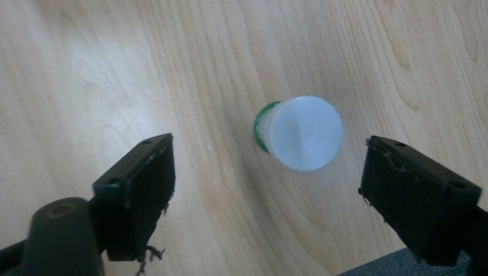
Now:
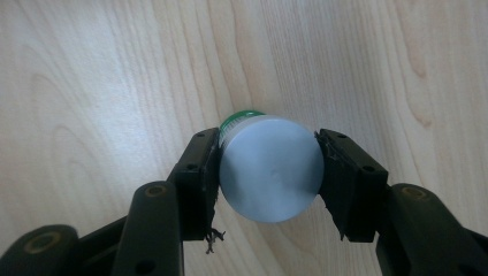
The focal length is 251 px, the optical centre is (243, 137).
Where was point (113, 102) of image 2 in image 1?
[150, 103]
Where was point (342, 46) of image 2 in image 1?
[337, 46]
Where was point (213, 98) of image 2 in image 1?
[233, 94]
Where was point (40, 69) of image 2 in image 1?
[92, 78]
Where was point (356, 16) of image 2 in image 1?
[346, 21]
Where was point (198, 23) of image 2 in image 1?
[218, 34]
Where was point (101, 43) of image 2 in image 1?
[141, 54]
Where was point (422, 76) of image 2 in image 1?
[407, 67]
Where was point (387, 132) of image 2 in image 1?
[382, 116]
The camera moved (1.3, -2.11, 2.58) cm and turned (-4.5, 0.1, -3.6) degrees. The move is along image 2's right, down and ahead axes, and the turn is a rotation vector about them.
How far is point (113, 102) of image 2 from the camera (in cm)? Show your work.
Same point in image 1: (150, 103)
Lens distortion: small
Without the rotation = (150, 103) rotated by (4.5, -0.1, 3.6) degrees = (151, 77)
Shift in x = 151 − 113 = 38 px
Pixels from centre = 151 − 243 = -92 px
Depth = (focal length × move right − pixels from centre × move ahead) ÷ shift = (251 × 1.3 − (-92) × 2.58) ÷ 38 = (326.3 − (-237.36)) ÷ 38 = 563.66 ÷ 38 = 14.8 cm
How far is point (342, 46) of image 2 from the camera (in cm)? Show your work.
Same point in image 1: (337, 46)
Lens distortion: small
Without the rotation = (337, 46) rotated by (4.5, -0.1, 3.6) degrees = (346, 29)
Shift in y = 29 − 46 = -17 px
Pixels from centre = 29 − 137 = -108 px
Depth = (focal length × move down − pixels from centre × move ahead) ÷ shift = (251 × (-2.11) − (-108) × 2.58) ÷ (-17) = (-529.61 − (-278.64)) ÷ (-17) = -250.97 ÷ (-17) = 14.8 cm
